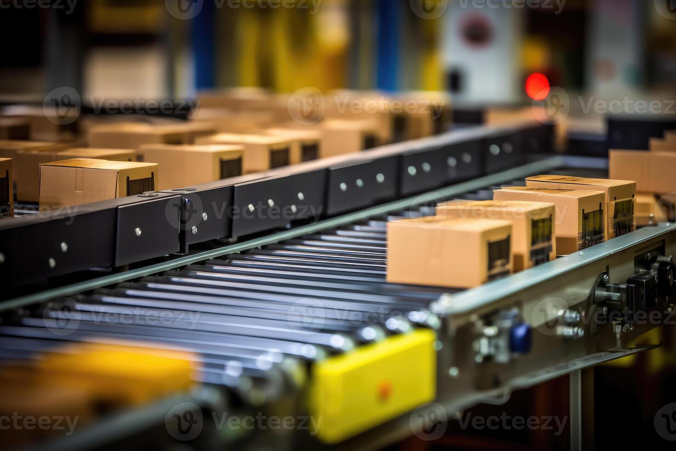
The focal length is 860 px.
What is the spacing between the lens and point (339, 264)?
3107 millimetres

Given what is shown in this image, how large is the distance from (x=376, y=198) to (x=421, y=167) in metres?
0.49

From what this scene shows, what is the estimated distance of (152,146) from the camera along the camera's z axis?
401 centimetres

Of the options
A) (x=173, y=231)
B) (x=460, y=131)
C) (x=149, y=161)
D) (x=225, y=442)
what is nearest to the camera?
(x=225, y=442)

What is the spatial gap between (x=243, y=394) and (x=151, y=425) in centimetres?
27

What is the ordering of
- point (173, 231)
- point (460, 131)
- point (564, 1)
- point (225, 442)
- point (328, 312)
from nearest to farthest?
point (225, 442) < point (328, 312) < point (173, 231) < point (460, 131) < point (564, 1)

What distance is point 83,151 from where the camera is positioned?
4.00 metres

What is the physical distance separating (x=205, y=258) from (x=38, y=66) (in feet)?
30.0

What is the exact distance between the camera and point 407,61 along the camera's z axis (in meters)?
11.3

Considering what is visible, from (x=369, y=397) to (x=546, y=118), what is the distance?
482 centimetres

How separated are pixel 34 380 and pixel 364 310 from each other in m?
0.97

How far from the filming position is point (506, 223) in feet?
8.66

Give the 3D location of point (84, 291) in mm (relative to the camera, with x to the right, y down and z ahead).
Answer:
(-803, 209, 2711)

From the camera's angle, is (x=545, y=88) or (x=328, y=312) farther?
(x=545, y=88)

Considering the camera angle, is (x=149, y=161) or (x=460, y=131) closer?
(x=149, y=161)

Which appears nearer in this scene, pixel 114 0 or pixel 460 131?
pixel 460 131

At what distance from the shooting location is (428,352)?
2.17 m

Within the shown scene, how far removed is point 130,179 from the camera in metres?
3.35

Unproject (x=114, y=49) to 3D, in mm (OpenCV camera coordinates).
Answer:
(-3014, -2376, 11539)

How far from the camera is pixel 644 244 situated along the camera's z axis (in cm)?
332

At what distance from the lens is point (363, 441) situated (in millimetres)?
2074

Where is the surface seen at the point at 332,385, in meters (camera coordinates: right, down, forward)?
(-0.01, 0.36, 1.92)

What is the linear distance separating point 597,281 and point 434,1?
8671 millimetres
